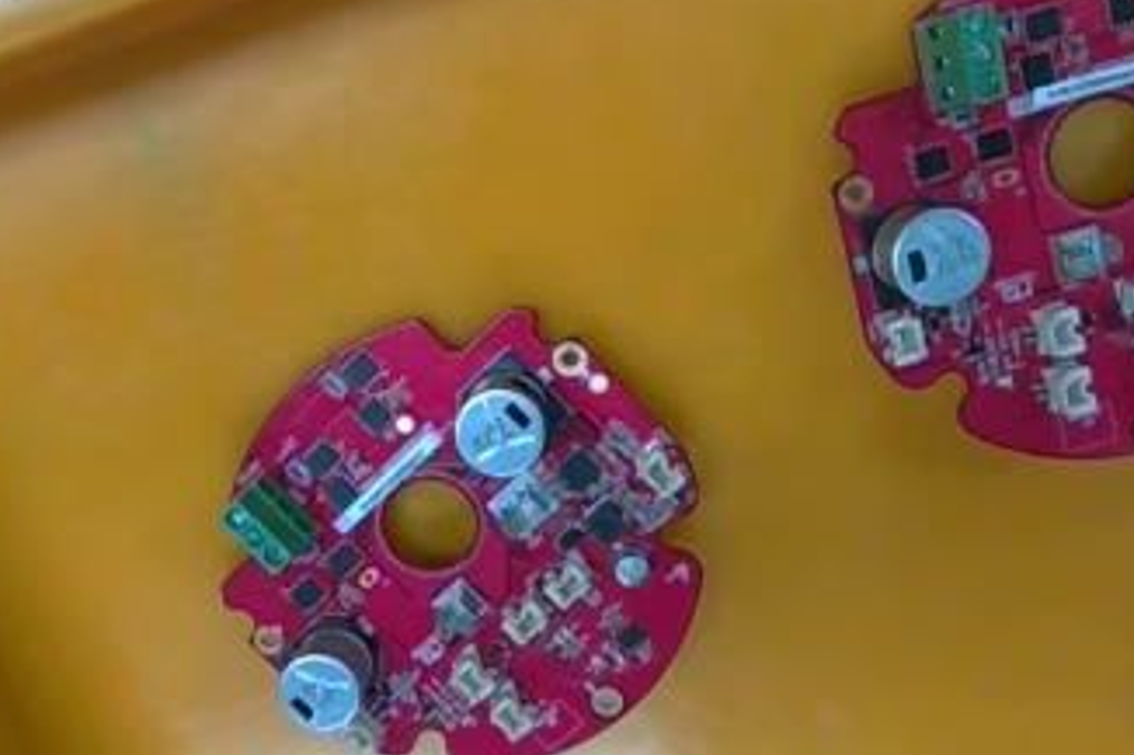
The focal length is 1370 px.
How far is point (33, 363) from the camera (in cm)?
26.5
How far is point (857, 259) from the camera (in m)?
0.241
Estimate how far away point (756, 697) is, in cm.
28.9
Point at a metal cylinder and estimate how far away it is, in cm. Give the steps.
Pixel: (332, 676)
Opposite edges: (309, 728), (343, 625)
Apparent size = √((343 - 309)² + (728 - 625)²) = 108 px
True size ≈ 2.1 cm
Depth = focal length × true size / apparent size = 1370 × 2.1 / 108 = 26.6 cm
